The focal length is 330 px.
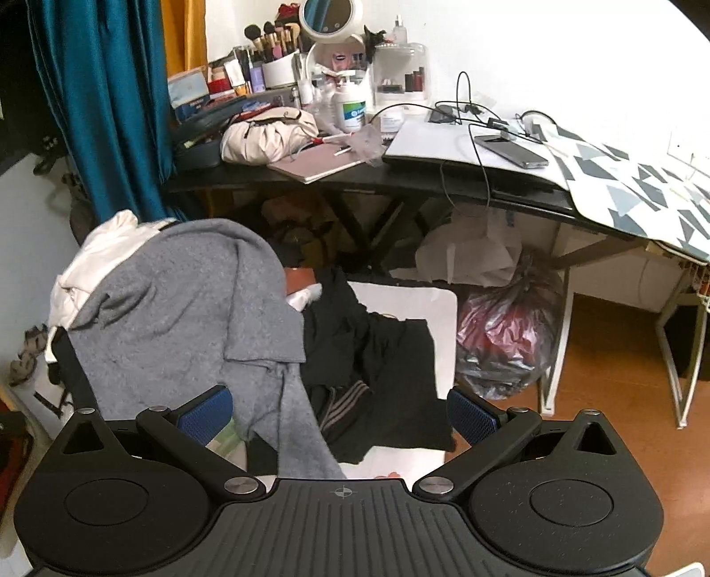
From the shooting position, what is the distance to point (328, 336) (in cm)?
55.8

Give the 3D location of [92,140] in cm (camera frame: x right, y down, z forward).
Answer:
(-57.8, -40.3, 55.4)

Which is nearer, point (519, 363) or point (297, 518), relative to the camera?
point (297, 518)

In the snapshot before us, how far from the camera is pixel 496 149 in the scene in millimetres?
544

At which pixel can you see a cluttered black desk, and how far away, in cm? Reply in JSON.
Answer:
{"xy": [400, 178], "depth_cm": 58.4}

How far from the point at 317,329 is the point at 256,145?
0.43 m

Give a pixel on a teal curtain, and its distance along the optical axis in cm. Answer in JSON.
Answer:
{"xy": [102, 102], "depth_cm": 49.6}

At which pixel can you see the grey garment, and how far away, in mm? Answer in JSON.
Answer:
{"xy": [187, 320], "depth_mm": 459}

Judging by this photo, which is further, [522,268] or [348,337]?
[522,268]

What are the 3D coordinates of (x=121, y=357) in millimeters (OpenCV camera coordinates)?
(-292, 63, 383)

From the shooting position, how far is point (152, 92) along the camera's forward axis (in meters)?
0.58

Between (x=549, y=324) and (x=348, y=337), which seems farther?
(x=549, y=324)

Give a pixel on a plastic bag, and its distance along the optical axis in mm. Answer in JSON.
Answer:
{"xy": [506, 329], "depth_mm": 873}

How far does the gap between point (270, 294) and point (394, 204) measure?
2.549 feet

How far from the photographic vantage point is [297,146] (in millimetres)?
711

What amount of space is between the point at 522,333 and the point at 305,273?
65.9 centimetres

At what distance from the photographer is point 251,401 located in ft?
1.52

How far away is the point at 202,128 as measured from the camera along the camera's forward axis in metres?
0.71

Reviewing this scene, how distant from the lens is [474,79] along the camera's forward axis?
733mm

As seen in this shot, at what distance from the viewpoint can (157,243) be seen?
18.77 inches

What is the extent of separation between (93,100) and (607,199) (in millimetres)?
1105
